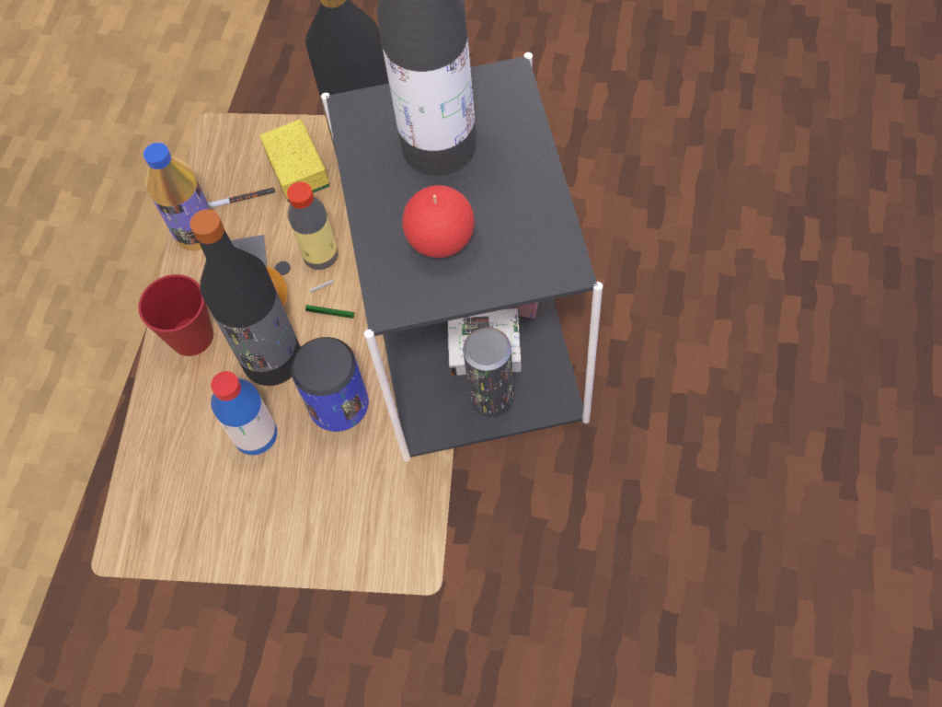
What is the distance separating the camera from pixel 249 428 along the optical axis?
4.003 ft

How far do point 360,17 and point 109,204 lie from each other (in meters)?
1.319

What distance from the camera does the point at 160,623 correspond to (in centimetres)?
119.8

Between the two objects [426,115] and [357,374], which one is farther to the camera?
[357,374]

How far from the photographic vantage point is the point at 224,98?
2489 millimetres

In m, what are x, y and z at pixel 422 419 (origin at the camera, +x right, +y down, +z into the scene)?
(-0.058, 0.078, 1.284)

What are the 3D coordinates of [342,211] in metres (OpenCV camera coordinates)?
(-0.171, -0.190, 1.437)

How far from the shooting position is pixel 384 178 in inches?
42.27

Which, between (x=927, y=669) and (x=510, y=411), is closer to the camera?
(x=927, y=669)

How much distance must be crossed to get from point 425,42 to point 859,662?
2.532 ft

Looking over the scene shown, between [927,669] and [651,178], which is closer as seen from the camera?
[927,669]

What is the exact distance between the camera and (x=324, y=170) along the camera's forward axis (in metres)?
1.424

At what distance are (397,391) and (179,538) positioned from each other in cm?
30.4

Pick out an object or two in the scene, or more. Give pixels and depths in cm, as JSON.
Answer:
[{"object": "bottle", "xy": [311, 227], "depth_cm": 131.3}]

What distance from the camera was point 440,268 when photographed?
3.352 feet

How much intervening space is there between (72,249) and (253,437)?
1279 mm

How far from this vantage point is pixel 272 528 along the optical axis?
124.0 centimetres

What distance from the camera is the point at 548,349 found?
131.7 cm
